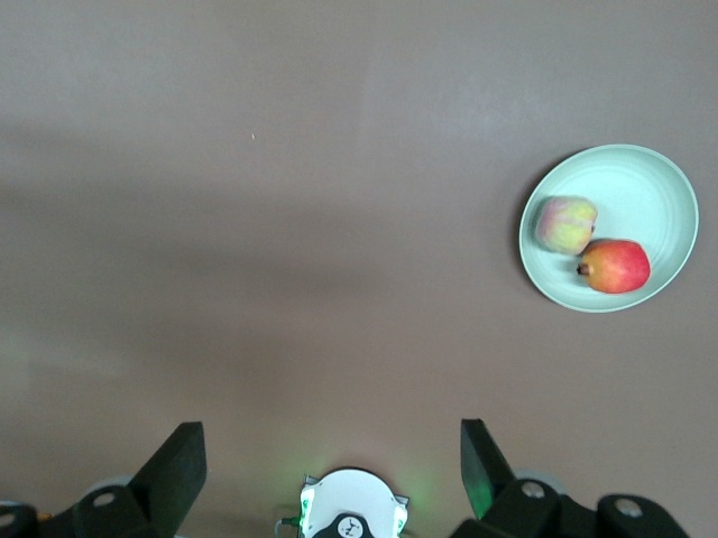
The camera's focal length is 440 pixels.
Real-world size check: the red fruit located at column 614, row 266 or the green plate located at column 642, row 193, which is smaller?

red fruit

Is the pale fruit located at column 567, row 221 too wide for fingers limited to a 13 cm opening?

No.

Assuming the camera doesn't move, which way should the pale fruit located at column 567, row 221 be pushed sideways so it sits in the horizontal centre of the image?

left

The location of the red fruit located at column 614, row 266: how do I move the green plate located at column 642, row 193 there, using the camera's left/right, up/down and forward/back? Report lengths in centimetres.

left by 6.7 / down by 9.9 / back by 4.9

